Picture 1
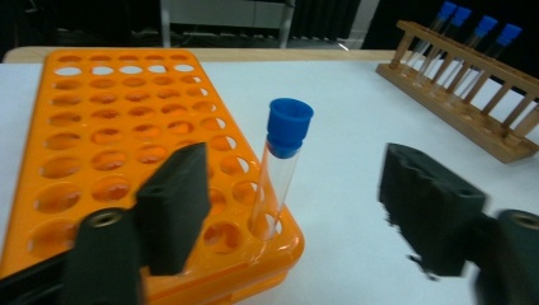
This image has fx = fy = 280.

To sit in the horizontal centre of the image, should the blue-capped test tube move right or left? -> left
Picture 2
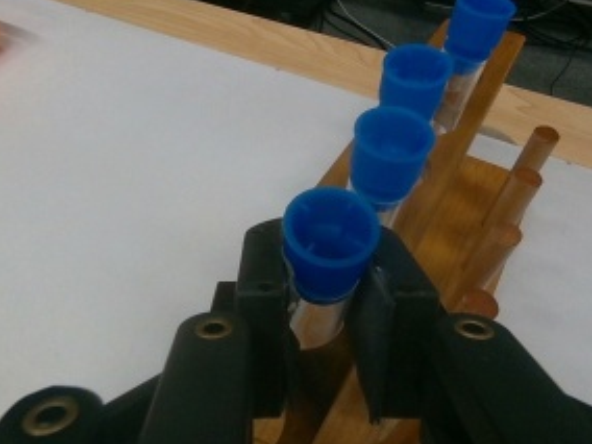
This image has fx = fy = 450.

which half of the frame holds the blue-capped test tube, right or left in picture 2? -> right
